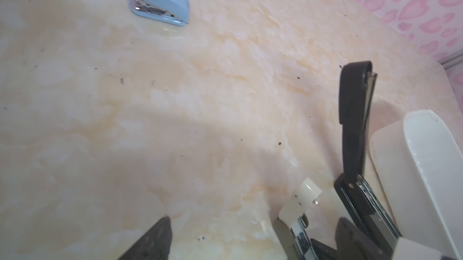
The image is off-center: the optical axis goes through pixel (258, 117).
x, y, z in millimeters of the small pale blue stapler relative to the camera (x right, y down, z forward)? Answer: (-98, -116, 203)
